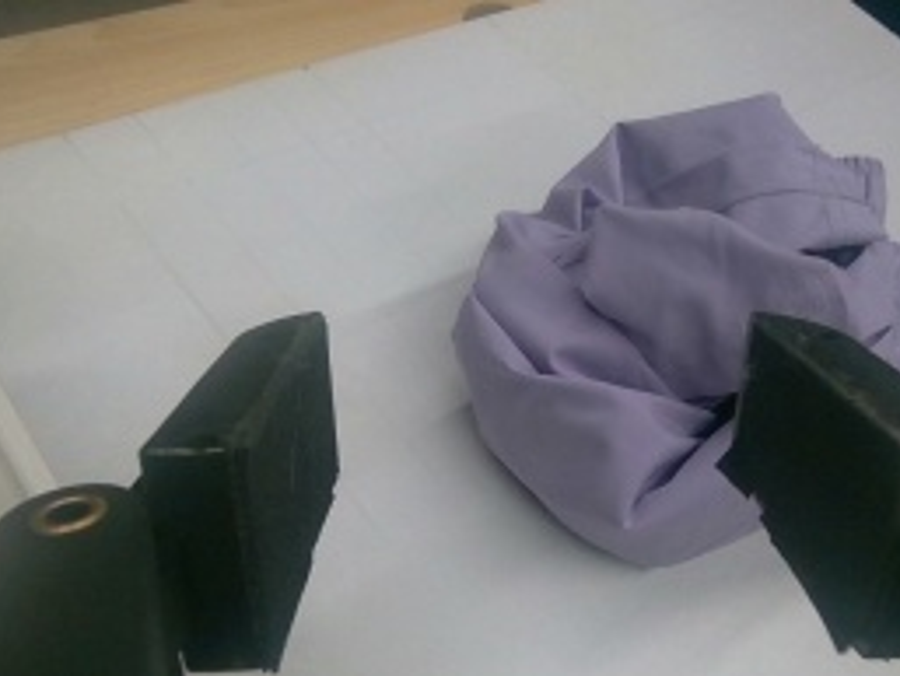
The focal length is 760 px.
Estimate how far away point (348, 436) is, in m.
0.274
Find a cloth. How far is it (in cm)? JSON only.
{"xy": [702, 376], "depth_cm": 23.8}
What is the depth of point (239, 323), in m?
0.290
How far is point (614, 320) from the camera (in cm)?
23.3
